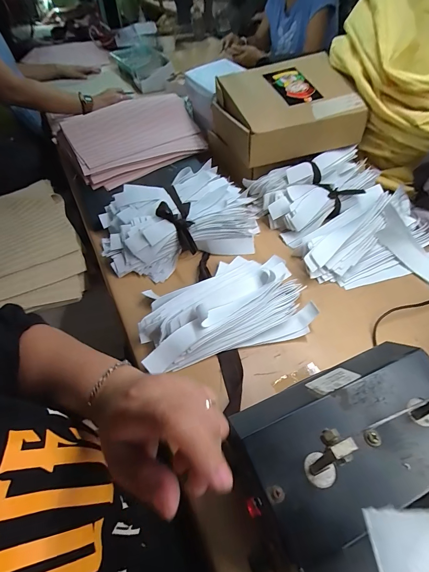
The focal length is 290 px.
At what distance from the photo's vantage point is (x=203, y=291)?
459mm

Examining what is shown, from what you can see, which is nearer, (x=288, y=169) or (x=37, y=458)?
(x=37, y=458)

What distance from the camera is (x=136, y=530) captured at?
23.1 cm

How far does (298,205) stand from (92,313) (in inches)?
20.92

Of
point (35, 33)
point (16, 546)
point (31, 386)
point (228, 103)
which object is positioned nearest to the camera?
point (16, 546)

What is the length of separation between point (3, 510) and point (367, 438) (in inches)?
9.57

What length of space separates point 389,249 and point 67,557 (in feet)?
1.902

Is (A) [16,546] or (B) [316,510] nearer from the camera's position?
(A) [16,546]

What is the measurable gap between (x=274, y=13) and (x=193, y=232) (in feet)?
4.173

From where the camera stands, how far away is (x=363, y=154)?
644 mm

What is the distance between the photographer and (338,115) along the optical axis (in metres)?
0.590

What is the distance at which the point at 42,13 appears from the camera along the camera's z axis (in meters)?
1.909

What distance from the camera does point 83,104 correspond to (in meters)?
0.883

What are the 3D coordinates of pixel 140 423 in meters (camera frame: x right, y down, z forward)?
(-0.040, 0.074, 0.159)

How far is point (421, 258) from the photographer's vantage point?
20.54 inches

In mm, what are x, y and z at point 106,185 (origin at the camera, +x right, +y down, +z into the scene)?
(-241, -225, 656)

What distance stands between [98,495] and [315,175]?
2.077 feet

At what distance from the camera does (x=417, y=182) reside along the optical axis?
1.795 feet

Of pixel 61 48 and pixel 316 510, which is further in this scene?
pixel 61 48

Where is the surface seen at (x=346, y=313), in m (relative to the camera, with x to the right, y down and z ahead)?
(0.210, 0.045, 0.465)

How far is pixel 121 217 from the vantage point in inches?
21.71

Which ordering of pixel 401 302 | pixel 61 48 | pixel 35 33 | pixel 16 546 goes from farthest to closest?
pixel 35 33 → pixel 61 48 → pixel 401 302 → pixel 16 546

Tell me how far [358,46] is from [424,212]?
346 millimetres
